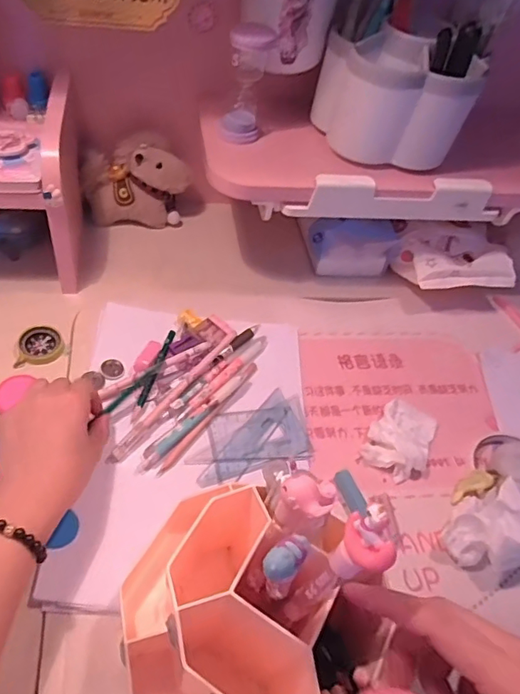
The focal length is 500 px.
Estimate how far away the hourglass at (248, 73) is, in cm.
49.6
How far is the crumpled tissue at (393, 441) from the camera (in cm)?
47.3
